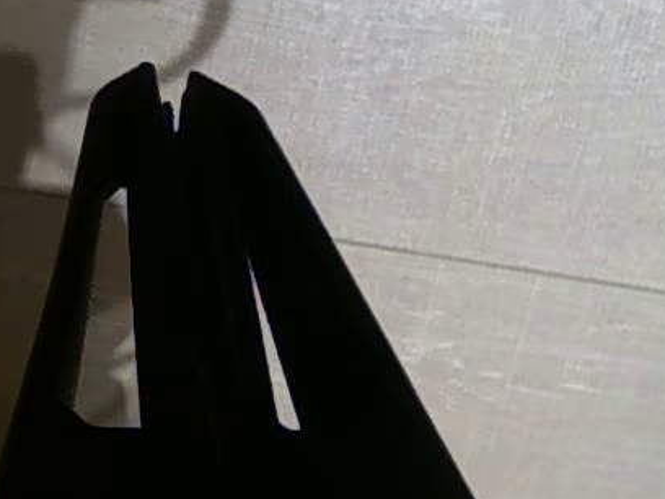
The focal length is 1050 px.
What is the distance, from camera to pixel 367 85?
480mm

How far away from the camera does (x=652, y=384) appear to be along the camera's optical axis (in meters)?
0.555

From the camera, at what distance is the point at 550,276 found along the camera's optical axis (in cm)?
52.7

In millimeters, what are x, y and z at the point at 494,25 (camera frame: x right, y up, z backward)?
(68, 99, -476)

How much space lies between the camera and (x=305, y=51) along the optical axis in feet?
1.545

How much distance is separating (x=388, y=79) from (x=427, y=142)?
0.115 ft

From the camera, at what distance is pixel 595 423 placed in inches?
22.08

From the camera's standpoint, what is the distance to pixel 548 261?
1.719 ft

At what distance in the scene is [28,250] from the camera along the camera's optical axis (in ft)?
1.618

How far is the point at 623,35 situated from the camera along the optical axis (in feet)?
1.591

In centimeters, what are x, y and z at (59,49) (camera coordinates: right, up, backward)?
(-12.3, 9.0, -45.6)

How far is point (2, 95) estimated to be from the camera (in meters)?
0.461

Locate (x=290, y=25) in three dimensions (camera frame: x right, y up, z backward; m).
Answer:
(-0.019, 0.100, -0.465)
